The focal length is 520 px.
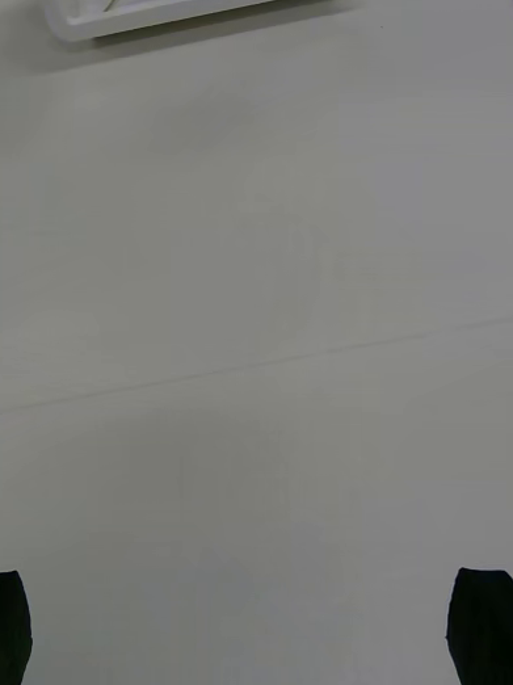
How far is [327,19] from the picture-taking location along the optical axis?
599 millimetres

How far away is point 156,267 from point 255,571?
0.863ft

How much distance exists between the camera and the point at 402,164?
490 millimetres

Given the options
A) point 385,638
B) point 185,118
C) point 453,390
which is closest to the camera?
point 385,638

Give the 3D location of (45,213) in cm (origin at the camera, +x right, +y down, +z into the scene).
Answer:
(-21.1, -12.9, 49.9)

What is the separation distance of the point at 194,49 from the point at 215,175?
8.14 inches

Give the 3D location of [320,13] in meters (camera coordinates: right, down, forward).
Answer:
(0.076, -0.391, 0.606)

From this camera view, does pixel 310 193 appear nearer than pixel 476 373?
No

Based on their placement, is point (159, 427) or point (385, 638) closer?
point (385, 638)

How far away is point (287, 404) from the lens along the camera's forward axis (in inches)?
15.52

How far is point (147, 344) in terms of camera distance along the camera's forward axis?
42.6cm

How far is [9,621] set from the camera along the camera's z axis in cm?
9.2

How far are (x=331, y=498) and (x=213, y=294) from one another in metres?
0.191

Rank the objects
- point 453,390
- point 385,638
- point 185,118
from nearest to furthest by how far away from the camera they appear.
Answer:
point 385,638 → point 453,390 → point 185,118

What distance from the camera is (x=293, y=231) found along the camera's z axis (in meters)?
0.465

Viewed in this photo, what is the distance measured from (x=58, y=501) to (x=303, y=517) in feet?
0.587

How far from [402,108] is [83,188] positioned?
0.333 m

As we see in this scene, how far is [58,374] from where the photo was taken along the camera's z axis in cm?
41.9

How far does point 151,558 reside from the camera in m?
0.353

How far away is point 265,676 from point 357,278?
296mm

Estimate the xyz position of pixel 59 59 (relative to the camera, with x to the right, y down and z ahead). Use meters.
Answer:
(-0.242, -0.348, 0.609)

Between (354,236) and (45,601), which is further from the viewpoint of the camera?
(354,236)

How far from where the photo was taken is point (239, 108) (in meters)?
0.542
